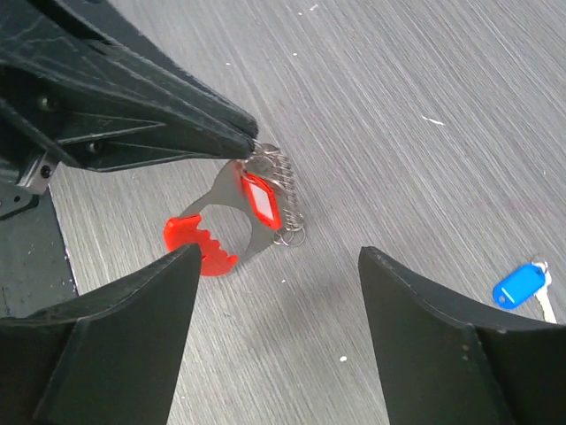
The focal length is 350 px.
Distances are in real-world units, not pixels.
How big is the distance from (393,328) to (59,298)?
0.31 metres

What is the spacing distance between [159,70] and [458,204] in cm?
28.1

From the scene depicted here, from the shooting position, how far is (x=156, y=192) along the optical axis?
0.33 meters

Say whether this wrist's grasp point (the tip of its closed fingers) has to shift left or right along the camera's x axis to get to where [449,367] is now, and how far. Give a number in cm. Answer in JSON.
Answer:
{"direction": "right", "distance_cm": 3.6}

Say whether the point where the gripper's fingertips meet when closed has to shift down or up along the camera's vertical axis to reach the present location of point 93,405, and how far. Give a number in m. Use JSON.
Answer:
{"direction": "down", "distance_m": 0.023}

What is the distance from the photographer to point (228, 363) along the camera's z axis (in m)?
0.29

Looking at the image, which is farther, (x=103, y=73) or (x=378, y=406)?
(x=378, y=406)

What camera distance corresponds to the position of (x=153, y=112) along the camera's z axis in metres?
0.13

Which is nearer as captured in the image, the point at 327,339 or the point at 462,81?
the point at 327,339

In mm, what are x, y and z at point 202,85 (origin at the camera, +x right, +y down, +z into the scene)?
(-34, -52, 143)

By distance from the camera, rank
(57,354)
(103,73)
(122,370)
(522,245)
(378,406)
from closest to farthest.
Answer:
(57,354), (122,370), (103,73), (378,406), (522,245)

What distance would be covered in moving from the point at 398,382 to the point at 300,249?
0.697 feet

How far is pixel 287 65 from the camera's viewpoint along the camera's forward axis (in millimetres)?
367

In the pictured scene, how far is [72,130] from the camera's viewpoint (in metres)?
0.14

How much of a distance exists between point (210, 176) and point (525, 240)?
29.3 cm

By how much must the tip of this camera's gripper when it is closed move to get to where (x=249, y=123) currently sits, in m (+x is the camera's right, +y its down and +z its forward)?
(-0.013, -0.057, 0.005)

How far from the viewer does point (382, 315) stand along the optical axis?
116 millimetres

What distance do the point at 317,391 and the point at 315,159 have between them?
20.3 cm

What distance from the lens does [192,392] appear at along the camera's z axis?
11.06 inches

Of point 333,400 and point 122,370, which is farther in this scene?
point 333,400

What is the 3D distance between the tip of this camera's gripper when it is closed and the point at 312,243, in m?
0.17

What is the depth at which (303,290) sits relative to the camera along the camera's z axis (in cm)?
30.0

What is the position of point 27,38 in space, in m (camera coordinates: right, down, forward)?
(-0.078, -0.053, 0.104)

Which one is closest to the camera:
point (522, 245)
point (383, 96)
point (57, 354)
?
point (57, 354)

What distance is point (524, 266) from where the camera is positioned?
29.3 cm

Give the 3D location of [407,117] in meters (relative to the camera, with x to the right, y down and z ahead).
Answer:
(0.122, -0.094, 0.343)

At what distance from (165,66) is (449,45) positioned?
34.2 cm
